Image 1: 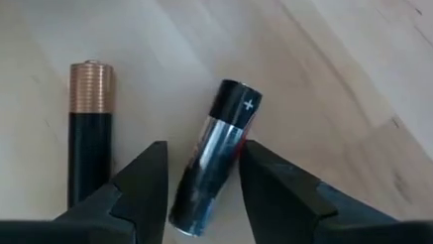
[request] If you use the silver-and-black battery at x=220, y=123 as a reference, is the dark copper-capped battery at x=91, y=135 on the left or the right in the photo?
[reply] left
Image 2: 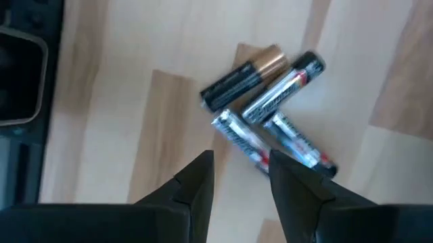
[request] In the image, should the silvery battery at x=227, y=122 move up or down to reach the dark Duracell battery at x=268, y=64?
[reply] up
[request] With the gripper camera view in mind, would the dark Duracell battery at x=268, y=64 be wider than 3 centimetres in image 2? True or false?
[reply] False.
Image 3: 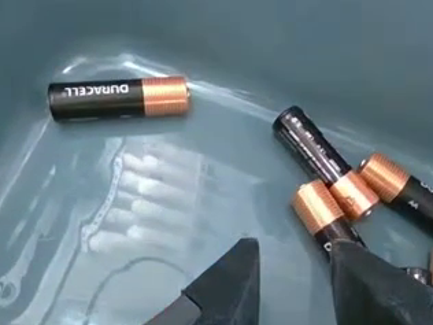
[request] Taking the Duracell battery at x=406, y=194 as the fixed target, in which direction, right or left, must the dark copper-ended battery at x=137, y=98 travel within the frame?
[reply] right
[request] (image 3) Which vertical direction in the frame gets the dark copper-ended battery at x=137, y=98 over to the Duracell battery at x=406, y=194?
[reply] down
